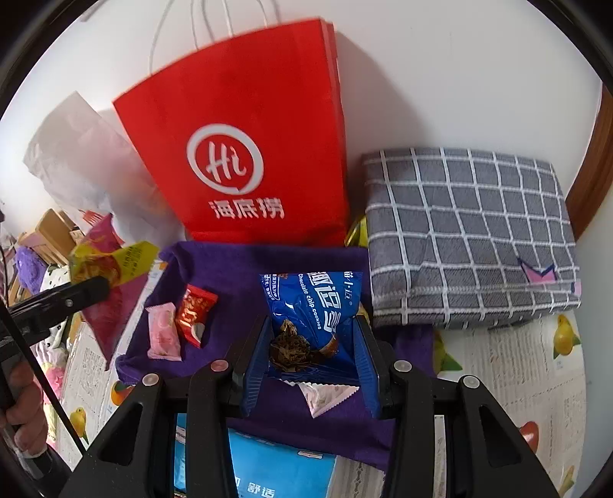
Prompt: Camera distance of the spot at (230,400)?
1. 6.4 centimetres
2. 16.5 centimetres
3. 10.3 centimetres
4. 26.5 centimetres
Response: 1

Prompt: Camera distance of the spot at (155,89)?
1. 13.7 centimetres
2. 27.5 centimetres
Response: 1

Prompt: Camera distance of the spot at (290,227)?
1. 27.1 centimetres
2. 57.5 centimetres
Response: 1

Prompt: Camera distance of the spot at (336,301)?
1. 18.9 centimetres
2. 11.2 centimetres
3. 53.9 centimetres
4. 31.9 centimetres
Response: 2

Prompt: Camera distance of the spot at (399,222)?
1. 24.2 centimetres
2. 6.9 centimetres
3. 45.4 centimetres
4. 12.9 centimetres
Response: 1

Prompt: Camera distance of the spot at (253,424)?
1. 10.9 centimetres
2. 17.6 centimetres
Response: 2

